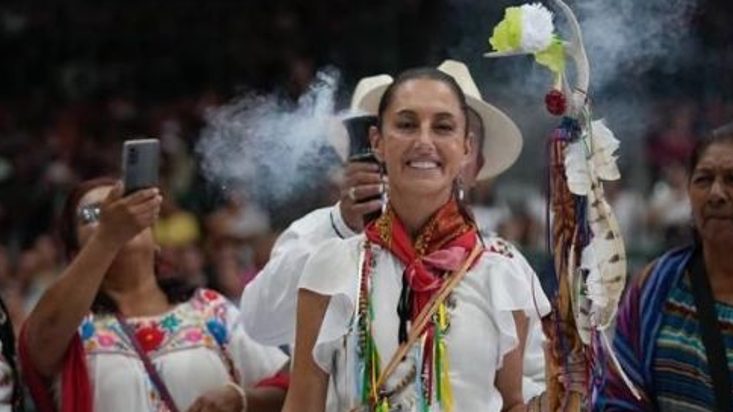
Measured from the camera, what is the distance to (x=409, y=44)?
28025 millimetres

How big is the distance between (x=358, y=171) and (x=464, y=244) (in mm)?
993

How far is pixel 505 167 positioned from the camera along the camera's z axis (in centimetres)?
936

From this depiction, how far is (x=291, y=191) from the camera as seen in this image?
1055cm

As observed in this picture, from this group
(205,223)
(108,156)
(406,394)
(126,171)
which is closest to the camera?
(406,394)

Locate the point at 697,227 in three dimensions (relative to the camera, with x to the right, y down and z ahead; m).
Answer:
(0.84, 0.06, 9.21)

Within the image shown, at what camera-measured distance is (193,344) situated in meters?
9.39

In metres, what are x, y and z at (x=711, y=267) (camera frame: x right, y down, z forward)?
(0.87, 0.15, 9.14)

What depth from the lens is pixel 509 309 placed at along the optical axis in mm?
7570

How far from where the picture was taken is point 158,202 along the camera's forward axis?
897cm

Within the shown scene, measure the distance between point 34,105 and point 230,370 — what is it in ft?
75.1

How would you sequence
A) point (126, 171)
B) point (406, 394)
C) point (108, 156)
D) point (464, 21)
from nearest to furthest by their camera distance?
point (406, 394) < point (126, 171) < point (464, 21) < point (108, 156)

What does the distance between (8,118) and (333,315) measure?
77.6 ft

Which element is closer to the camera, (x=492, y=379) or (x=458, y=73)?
(x=492, y=379)

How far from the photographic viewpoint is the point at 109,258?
29.1 feet

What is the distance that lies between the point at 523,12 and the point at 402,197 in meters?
0.50

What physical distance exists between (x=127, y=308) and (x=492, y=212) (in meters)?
11.9

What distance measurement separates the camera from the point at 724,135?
9.17m

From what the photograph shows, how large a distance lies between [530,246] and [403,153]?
534 inches

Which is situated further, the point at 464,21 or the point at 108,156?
the point at 108,156

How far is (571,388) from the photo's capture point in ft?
24.7

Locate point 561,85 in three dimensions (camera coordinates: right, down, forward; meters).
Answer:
(0.41, -0.25, 7.60)

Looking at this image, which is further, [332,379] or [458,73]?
[458,73]
